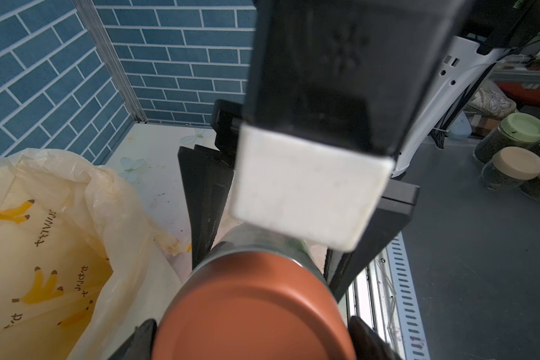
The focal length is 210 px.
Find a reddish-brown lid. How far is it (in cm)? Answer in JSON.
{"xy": [274, 339], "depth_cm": 7.2}
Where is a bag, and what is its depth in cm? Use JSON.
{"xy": [53, 229], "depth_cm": 31.7}
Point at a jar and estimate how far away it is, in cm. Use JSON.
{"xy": [501, 173], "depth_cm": 53.6}
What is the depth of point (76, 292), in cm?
33.9
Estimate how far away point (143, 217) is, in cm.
20.2
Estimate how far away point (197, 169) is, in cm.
12.7
